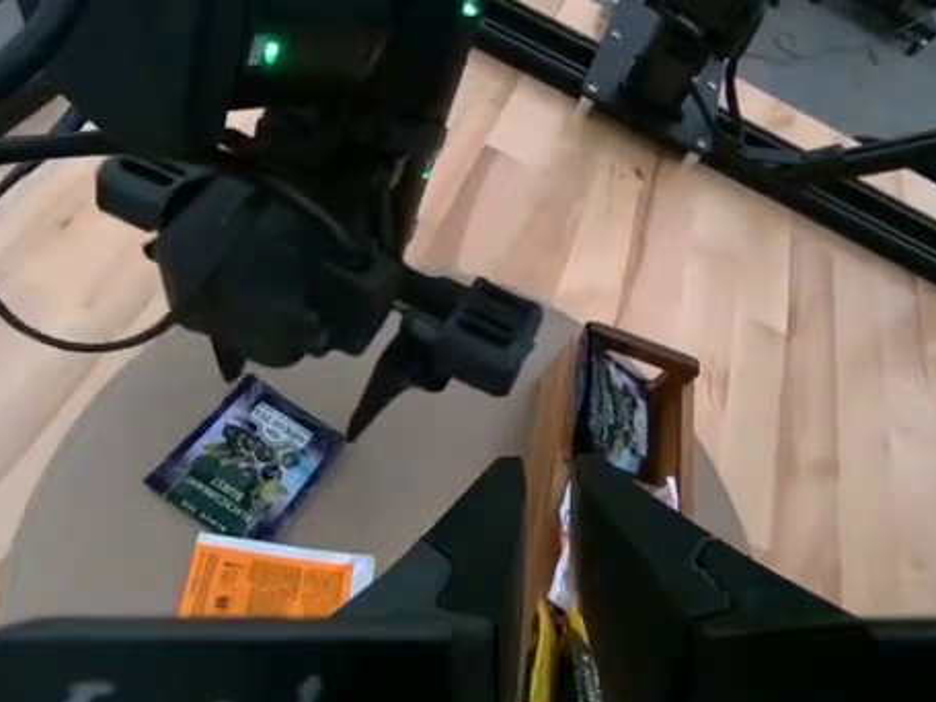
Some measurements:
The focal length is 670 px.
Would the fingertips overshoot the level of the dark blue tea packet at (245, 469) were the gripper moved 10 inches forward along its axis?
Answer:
yes
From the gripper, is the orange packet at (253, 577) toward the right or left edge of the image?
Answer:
left
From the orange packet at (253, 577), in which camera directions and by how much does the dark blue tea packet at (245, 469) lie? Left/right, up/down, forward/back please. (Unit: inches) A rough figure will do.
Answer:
left 1 / up 2 / forward 1
